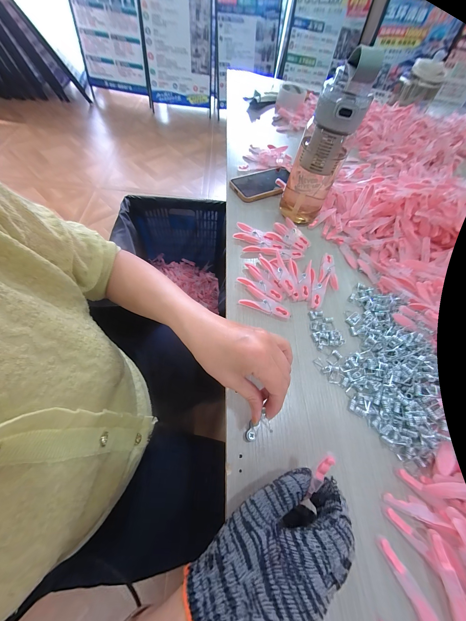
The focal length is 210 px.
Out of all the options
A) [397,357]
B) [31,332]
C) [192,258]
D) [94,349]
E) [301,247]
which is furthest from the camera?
[192,258]

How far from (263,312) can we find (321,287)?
4.32 inches

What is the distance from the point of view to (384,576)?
204 millimetres

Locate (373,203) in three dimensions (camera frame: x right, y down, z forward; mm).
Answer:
(280, -212, 426)

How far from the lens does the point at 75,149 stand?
170.6 cm

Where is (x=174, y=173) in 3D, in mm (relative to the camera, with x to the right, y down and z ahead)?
(-453, -1057, 1658)

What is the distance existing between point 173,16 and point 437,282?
270.4 cm

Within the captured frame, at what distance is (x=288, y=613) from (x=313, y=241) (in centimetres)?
45.4

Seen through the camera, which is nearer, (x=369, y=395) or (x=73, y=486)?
(x=73, y=486)

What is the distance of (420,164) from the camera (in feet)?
1.765

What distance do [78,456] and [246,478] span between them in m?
0.168

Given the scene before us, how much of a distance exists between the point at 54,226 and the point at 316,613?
15.30 inches

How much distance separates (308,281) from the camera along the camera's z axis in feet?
1.182

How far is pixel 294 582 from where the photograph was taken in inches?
5.64

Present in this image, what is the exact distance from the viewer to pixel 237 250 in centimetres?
39.8

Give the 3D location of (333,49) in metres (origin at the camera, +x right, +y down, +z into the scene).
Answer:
(0.659, -1.720, 1.414)

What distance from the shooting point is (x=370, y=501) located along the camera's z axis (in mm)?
232

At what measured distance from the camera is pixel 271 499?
7.27 inches

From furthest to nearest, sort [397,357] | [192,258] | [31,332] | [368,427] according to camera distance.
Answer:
[192,258], [397,357], [368,427], [31,332]

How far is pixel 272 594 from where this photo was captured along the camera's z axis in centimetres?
14.4

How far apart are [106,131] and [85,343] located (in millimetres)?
2563

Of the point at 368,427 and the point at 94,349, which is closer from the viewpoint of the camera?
the point at 94,349

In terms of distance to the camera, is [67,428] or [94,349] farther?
[94,349]
